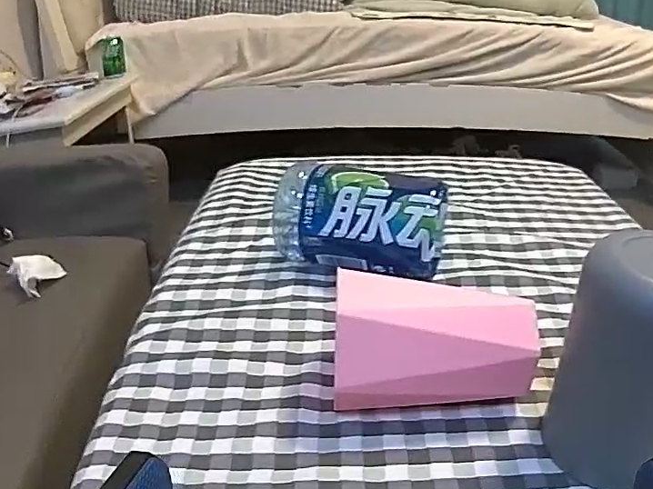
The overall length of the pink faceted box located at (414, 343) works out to 9.4 cm.
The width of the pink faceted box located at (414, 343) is 5.6 cm.
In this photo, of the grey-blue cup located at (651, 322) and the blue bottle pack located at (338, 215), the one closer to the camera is the grey-blue cup.
